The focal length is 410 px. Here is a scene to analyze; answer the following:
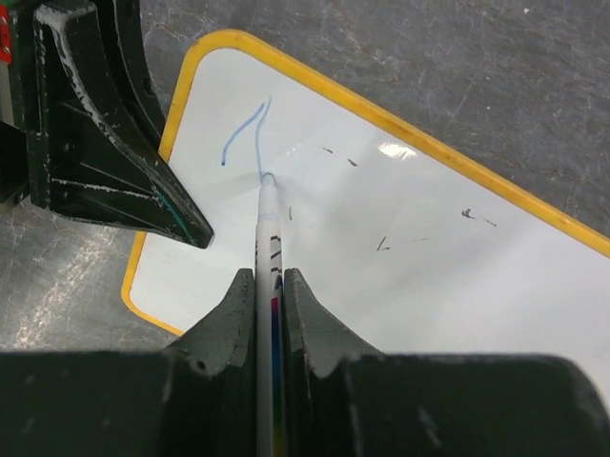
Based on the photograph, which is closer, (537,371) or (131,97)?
(537,371)

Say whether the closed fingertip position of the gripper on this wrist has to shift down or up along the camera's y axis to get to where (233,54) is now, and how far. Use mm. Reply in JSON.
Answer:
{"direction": "up", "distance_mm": 82}

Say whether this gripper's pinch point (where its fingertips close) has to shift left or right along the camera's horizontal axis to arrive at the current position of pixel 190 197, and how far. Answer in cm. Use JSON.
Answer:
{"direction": "left", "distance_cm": 4.4}

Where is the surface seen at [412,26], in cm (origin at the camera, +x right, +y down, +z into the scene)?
(9.0, -17.1, 35.3)

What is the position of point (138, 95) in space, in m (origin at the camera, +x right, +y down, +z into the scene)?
(-0.074, -0.059, 0.177)

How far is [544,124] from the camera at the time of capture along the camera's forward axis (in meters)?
0.376

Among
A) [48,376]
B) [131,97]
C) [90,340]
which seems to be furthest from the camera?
[90,340]

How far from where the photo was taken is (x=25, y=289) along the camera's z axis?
282 millimetres

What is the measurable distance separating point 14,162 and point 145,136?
2.26 inches

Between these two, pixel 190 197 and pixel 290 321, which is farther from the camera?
pixel 190 197

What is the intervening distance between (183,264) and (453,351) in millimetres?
159

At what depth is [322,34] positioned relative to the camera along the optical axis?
1.103ft

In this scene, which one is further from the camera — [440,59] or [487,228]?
[440,59]

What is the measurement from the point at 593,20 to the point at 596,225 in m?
0.186

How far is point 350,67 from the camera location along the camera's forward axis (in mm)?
340

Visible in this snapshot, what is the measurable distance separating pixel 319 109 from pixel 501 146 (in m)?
0.266

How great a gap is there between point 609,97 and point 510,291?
0.302 metres

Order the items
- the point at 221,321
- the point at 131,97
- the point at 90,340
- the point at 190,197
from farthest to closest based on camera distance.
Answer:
1. the point at 90,340
2. the point at 190,197
3. the point at 131,97
4. the point at 221,321

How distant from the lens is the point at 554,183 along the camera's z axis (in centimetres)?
37.6

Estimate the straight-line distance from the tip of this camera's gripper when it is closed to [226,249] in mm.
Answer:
77

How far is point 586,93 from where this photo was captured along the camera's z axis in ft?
1.265

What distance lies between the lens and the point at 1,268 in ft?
0.917

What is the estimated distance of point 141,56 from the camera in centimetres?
17.9

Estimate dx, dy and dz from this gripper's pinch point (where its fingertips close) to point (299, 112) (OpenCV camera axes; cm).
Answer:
(0.9, -6.3, 1.1)

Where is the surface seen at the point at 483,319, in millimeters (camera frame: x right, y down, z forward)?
(89, 46, 212)

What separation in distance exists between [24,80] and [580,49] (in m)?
0.440

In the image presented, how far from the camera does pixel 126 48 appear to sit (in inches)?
6.54
